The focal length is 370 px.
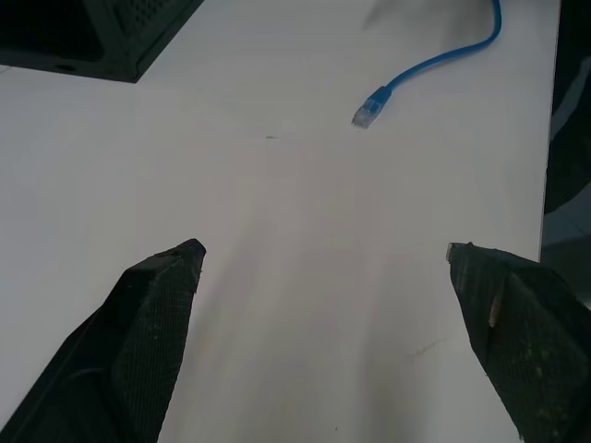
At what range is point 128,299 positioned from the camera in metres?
0.068

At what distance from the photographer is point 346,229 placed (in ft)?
0.625

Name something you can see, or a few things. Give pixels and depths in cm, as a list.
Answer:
- plug [367,113]: 24.1 cm

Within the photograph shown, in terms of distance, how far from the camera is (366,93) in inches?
10.15

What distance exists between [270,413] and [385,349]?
0.054 metres

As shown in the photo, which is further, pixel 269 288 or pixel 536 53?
pixel 536 53

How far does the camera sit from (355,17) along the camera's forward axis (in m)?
0.322

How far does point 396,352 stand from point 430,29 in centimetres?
27.5

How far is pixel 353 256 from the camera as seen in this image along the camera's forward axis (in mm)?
181

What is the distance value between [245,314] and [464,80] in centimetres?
22.8

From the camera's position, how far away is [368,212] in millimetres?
197

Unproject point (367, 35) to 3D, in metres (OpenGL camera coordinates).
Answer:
(0.060, 0.157, -0.303)

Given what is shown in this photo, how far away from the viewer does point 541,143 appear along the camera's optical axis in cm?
23.0

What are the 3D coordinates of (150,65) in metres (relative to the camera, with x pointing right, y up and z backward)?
(-0.118, 0.128, -0.294)

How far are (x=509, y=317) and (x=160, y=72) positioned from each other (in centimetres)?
29.7

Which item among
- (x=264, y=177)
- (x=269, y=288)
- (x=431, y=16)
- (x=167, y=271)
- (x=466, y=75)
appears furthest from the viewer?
(x=431, y=16)

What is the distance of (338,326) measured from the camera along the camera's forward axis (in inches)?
6.33

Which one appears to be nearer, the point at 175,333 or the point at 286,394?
the point at 175,333
